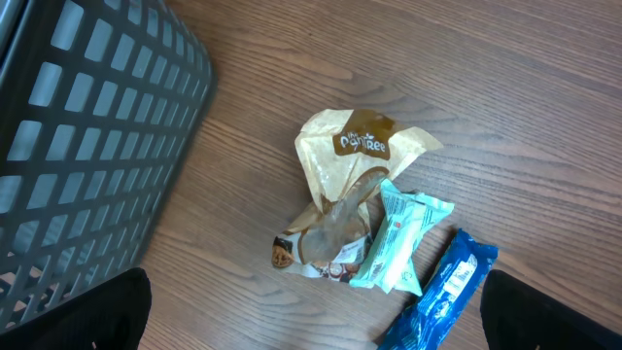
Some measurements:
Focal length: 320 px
Q1. sideways offset the teal packet @ 415,210 vs gripper
No need to be exact. Use a full sentence.
A1. To be in line with the teal packet @ 415,210, the fingertips should slide 11 centimetres right.

Q2. Do I correct left or right to get aligned with the tan packet @ 357,149? Use a full sentence.
A2. To grasp the tan packet @ 357,149, the jaws have to slide right.

Q3. Where does the blue bar wrapper @ 418,333 sit laterally compared with the fingertips? No need to be exact. Use a full sentence.
A3. The horizontal offset in the image from the tool tip to the blue bar wrapper @ 418,333 is 11 centimetres right.

